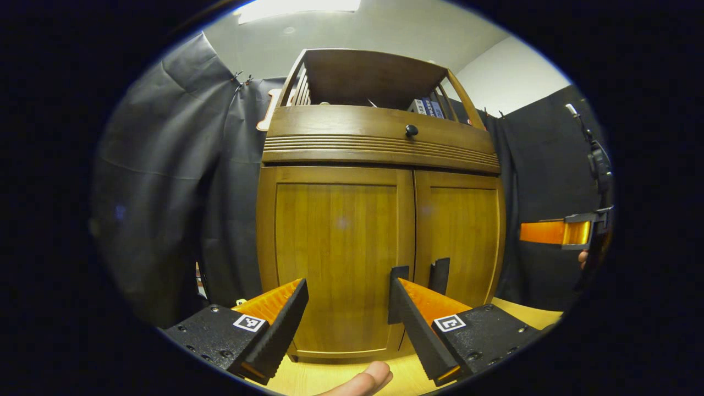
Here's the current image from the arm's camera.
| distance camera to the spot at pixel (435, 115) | 56 centimeters |
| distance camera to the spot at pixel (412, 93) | 62 centimeters |
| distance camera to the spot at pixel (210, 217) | 53 centimeters |
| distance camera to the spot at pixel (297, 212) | 27 centimeters |
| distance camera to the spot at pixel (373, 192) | 29 centimeters |
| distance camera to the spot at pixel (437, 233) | 28 centimeters |
